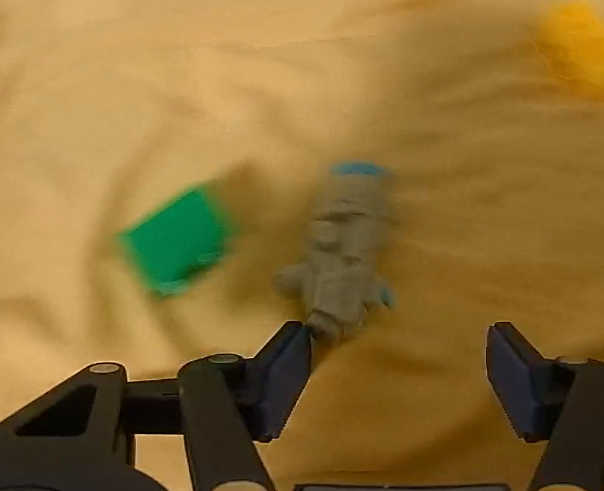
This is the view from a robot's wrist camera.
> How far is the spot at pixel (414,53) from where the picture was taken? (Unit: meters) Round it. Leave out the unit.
0.23
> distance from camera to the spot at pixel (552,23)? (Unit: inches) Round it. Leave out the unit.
9
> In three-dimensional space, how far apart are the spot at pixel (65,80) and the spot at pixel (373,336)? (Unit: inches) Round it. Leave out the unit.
7
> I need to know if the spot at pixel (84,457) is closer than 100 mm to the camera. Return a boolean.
true
